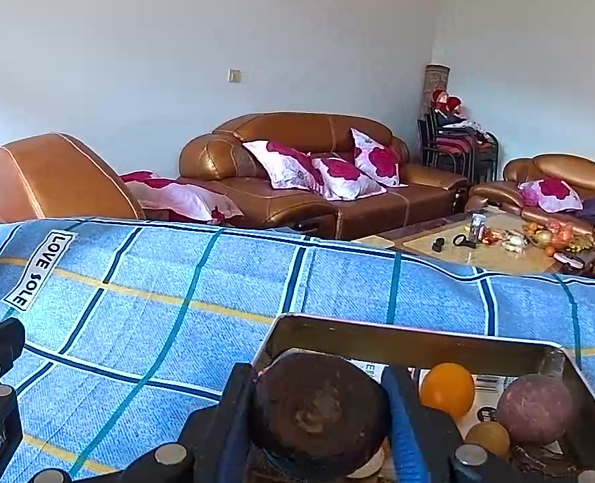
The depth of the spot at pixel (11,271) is 0.33 metres.
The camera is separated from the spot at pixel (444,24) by 3.95 metres.
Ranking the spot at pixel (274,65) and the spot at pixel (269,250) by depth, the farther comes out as the spot at pixel (274,65).
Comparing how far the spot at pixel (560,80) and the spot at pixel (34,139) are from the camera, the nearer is the spot at pixel (34,139).
